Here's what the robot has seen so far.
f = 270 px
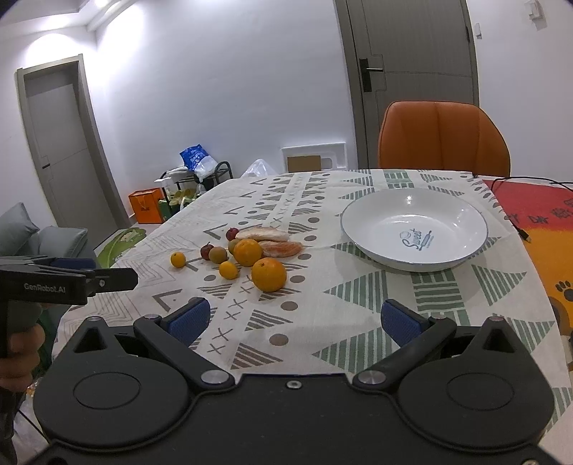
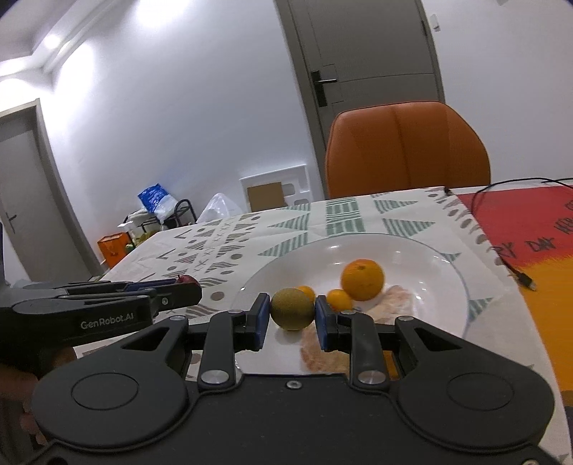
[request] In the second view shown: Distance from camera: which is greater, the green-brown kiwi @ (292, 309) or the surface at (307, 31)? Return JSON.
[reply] {"value": "surface at (307, 31)"}
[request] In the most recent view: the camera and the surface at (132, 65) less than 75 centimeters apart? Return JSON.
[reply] {"value": false}
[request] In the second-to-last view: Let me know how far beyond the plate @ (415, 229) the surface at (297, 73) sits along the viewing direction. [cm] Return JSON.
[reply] {"value_cm": 119}
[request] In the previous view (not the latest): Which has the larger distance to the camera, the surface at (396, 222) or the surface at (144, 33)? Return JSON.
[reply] {"value": "surface at (144, 33)"}
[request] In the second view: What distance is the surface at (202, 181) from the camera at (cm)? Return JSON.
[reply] {"value_cm": 183}
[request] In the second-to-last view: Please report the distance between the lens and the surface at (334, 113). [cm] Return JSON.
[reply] {"value_cm": 165}
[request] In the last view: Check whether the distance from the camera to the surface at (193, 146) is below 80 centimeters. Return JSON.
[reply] {"value": false}
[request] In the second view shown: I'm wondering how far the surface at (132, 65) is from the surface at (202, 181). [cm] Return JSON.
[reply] {"value_cm": 113}
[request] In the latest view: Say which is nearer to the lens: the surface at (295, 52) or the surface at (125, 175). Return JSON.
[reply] {"value": "surface at (295, 52)"}
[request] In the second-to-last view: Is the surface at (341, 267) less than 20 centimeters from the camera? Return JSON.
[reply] {"value": false}
